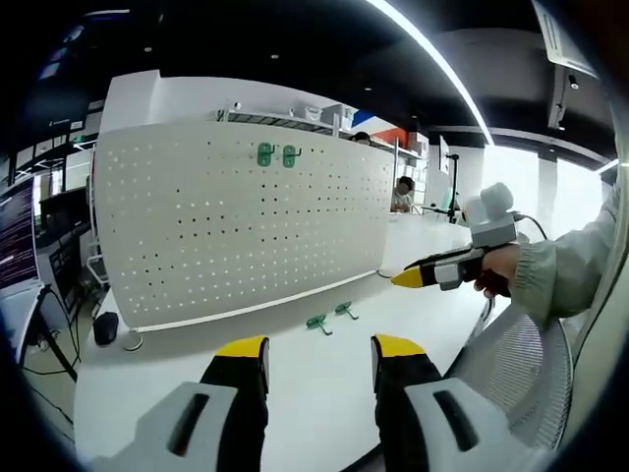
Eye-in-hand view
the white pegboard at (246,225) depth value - 36cm.
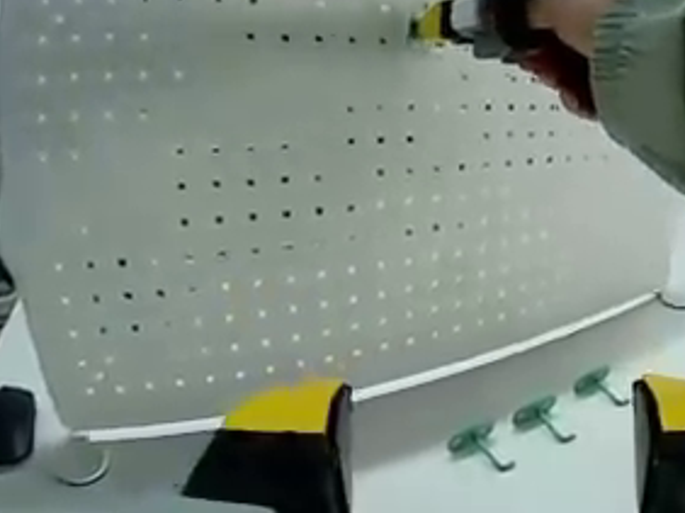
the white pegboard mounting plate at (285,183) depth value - 38cm.
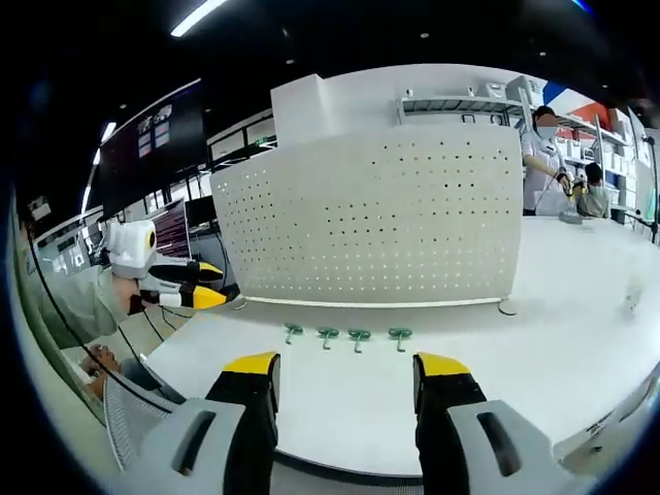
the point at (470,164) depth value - 32cm.
